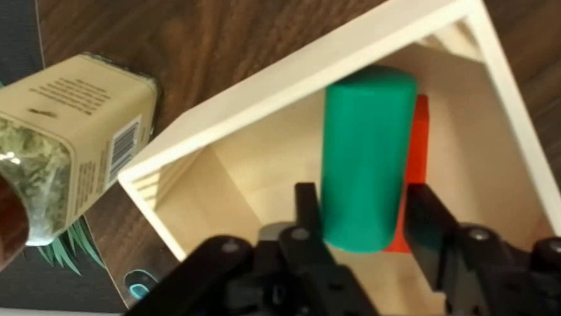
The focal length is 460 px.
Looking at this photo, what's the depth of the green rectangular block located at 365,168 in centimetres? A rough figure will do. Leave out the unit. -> 15
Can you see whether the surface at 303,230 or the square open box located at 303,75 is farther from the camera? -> square open box located at 303,75
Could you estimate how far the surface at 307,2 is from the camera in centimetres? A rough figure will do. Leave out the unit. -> 19
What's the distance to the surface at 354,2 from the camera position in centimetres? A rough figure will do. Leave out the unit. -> 18
